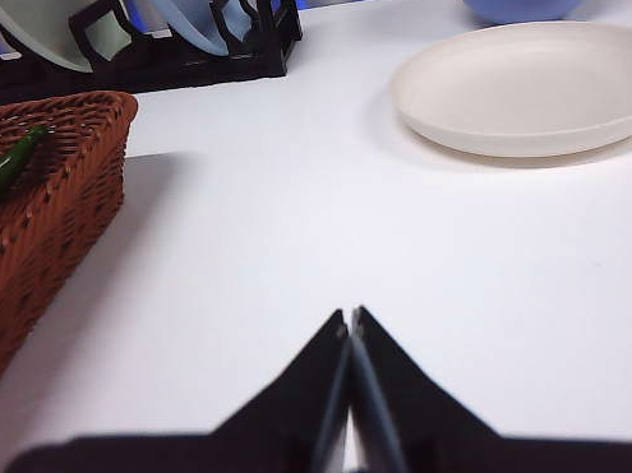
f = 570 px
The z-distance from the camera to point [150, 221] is 15.2 in.
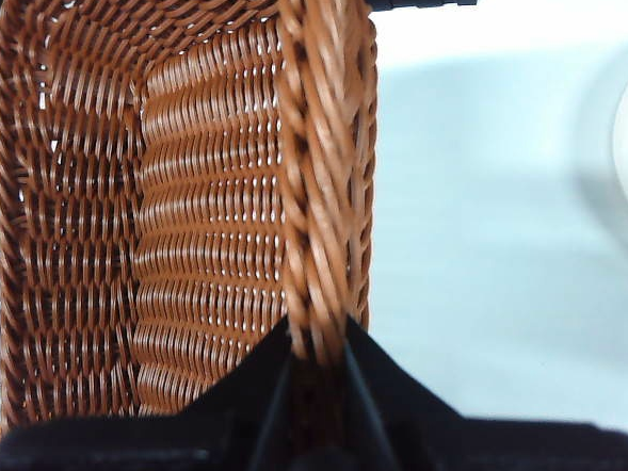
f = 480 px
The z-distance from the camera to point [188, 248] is 8.9 in.
